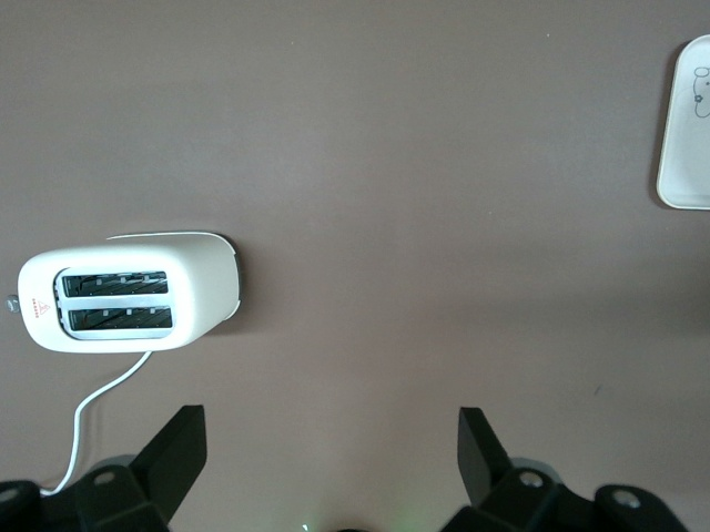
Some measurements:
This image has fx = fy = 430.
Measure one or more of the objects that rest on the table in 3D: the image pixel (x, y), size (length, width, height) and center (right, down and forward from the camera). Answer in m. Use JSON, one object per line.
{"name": "white toaster", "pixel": [155, 292], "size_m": [0.227, 0.135, 0.155], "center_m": [-0.284, 0.027, 0.581]}

